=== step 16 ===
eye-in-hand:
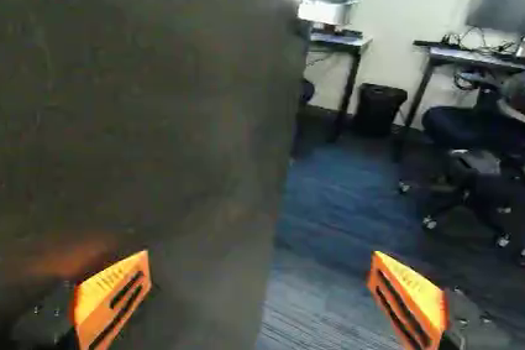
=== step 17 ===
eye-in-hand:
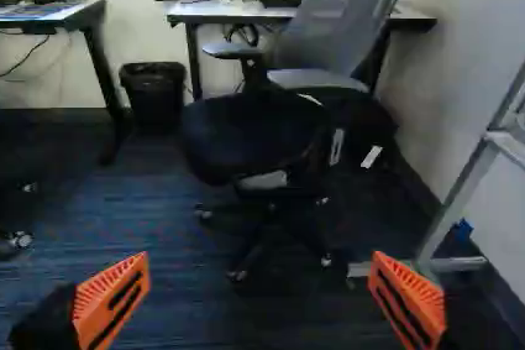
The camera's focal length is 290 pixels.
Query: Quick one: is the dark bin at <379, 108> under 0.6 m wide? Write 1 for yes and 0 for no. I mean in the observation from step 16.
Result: 1
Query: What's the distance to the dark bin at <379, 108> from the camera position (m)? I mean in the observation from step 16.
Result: The dark bin at <379, 108> sits about 2.54 m away.
